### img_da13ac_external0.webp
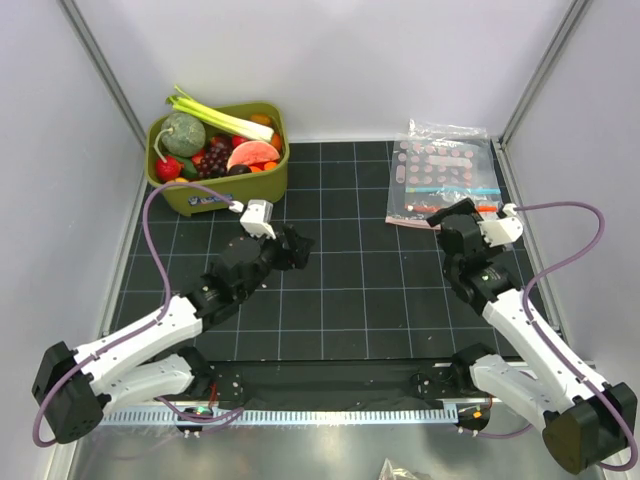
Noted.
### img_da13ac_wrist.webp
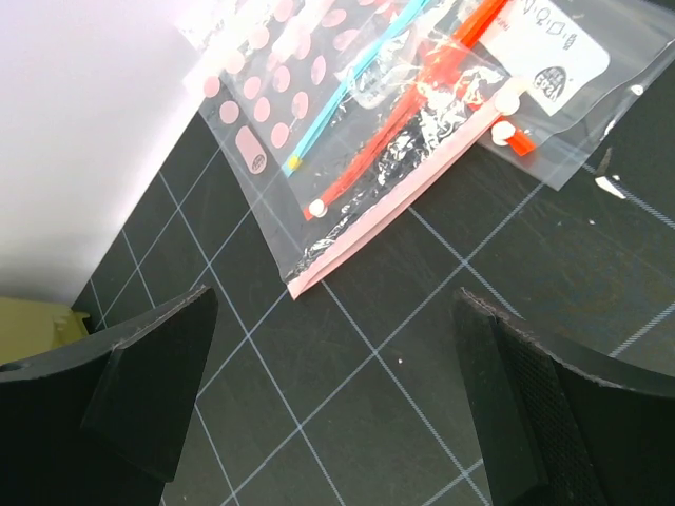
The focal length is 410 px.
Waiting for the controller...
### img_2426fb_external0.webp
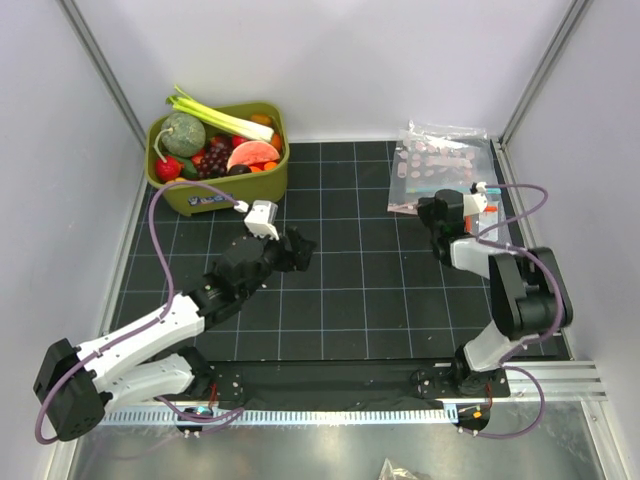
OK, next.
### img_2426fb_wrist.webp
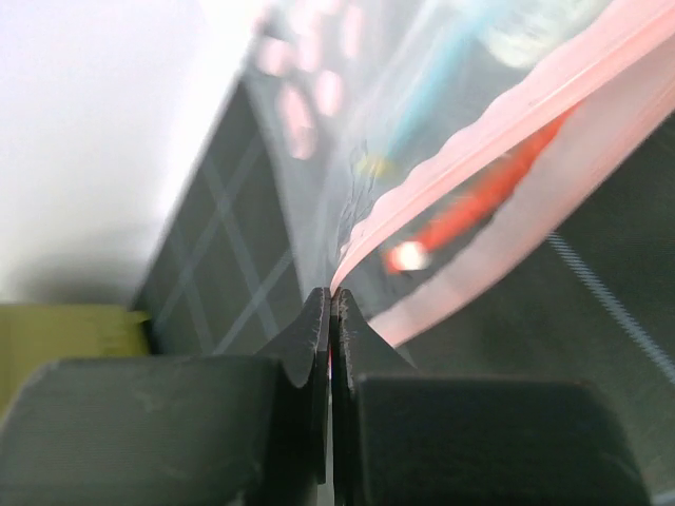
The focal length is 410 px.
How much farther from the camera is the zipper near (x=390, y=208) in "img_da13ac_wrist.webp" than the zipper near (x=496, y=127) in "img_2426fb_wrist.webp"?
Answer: 15.7 cm
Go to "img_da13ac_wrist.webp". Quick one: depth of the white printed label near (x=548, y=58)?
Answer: 29.9 cm
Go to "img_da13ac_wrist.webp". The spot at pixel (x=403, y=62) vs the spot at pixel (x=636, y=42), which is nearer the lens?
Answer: the spot at pixel (x=636, y=42)
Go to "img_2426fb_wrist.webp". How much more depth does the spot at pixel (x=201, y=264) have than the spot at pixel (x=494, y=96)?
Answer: 24.2 cm
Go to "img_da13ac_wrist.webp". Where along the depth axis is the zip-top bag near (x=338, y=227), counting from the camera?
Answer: 38.0 cm
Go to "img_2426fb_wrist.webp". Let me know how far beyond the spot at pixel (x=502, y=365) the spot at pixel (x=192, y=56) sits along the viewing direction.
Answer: 19.2 cm
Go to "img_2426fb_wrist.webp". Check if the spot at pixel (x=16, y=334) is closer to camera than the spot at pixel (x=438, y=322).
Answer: no
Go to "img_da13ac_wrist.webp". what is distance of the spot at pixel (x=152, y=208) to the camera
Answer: 56.9 cm
